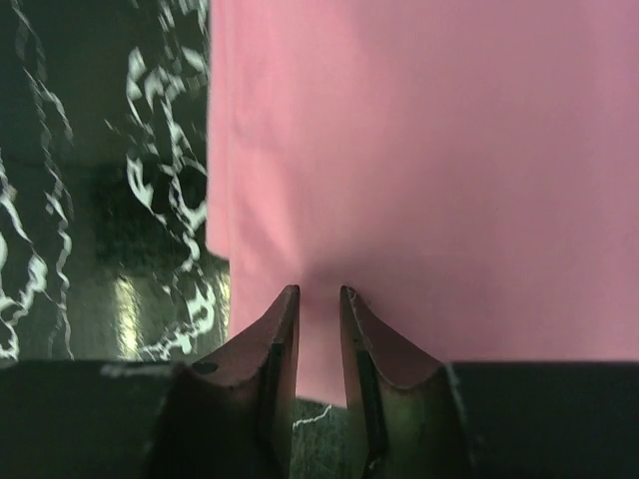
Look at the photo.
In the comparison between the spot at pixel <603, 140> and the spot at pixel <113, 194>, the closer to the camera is the spot at pixel <603, 140>.
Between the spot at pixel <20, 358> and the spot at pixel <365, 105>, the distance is 25.4 cm.
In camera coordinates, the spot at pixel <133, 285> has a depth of 21.5 cm.
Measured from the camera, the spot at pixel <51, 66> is 20.9 cm away.
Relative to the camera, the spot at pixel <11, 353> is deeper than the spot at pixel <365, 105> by 9.2 cm.
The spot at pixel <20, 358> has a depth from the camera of 23.8 cm.
